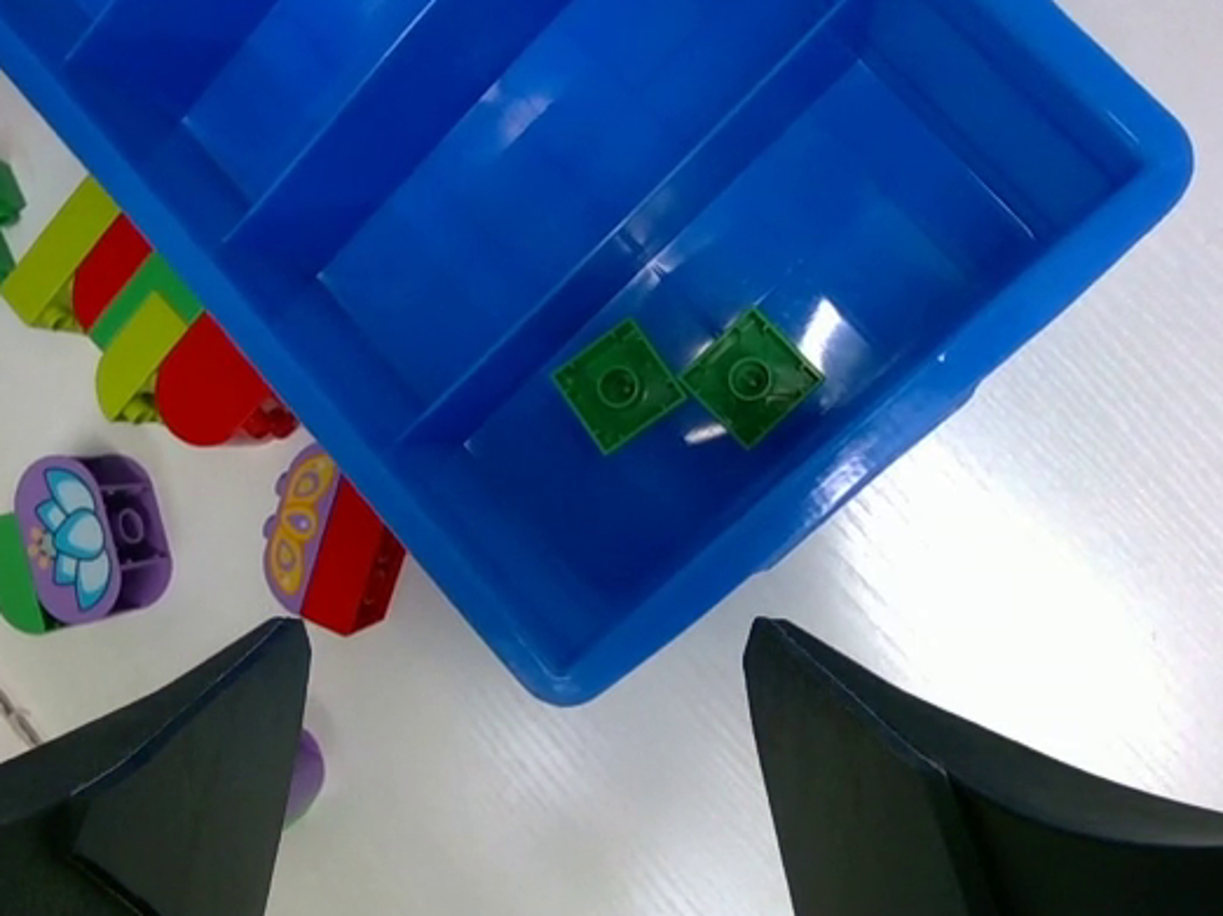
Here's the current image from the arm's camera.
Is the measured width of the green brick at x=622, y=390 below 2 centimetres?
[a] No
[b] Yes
a
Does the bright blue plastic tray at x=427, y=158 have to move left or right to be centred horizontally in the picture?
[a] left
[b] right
b
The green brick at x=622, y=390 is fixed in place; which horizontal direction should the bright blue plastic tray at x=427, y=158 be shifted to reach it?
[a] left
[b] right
b
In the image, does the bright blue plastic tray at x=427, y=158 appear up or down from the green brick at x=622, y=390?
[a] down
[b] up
b
